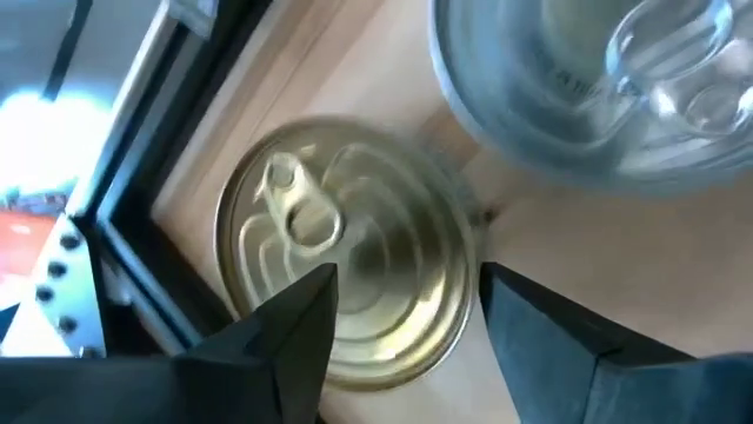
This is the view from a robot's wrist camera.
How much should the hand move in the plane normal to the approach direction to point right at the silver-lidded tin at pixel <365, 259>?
0.6 inches to the left, 0.2 inches up
